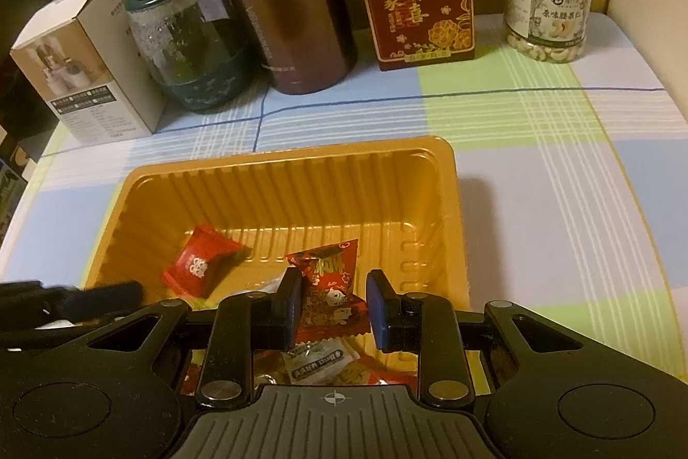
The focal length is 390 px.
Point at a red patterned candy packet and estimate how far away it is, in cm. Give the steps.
Position in the image: (193, 277)
Edge pixels: (182, 250), (218, 276)
Size in the image = sqrt((218 - 182)**2 + (276 - 250)**2) = 44 px
Physical size ~ 3.5 cm
Distance = focal length * physical size / size in the image = 390 * 3.5 / 44 = 31.0 cm
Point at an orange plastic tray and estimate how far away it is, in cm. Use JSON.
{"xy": [391, 195], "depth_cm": 27.7}
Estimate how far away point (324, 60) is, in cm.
38.7
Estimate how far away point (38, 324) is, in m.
0.148
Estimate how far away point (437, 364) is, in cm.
6.5
